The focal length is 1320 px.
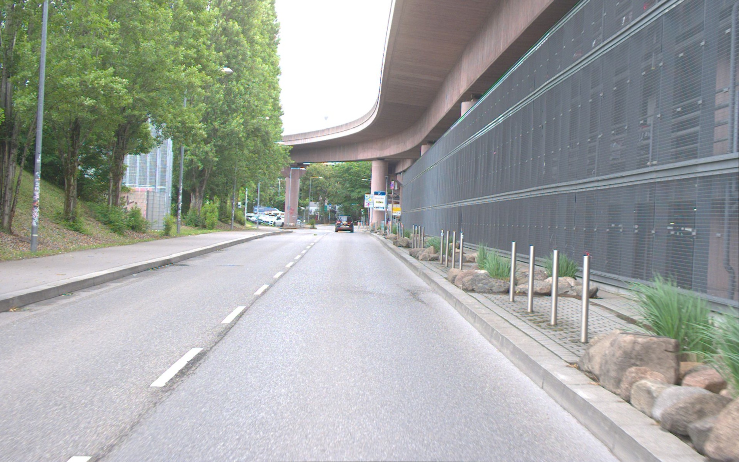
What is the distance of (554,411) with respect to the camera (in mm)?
10203

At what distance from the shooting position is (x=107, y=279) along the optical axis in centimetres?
2567

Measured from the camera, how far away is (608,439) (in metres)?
8.71

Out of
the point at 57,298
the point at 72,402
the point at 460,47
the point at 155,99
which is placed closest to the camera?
the point at 72,402

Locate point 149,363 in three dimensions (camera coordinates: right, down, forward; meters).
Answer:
(-2.15, 1.35, 13.03)

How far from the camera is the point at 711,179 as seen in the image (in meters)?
18.0

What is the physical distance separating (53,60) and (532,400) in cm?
2996

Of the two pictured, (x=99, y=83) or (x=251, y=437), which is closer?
(x=251, y=437)

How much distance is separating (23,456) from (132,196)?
51.7 m

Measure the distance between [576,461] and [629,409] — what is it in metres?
1.13

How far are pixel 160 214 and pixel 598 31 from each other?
43.0m

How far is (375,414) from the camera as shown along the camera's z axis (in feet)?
32.8

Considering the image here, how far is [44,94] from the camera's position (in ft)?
123

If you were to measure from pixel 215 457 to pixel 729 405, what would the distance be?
318 centimetres

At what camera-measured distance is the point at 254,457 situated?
8203 mm

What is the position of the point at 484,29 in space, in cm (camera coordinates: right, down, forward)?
(554, -923, 6236)

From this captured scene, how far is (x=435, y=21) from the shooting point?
6161 centimetres

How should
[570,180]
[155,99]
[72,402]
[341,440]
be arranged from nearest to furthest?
[341,440] → [72,402] → [570,180] → [155,99]

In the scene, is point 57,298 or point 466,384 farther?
point 57,298

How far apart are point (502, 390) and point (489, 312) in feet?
21.3

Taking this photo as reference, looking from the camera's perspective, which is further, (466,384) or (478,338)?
(478,338)

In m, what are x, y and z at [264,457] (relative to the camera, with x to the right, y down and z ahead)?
(-0.64, 1.44, 8.25)

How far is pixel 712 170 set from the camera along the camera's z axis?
18.0 metres
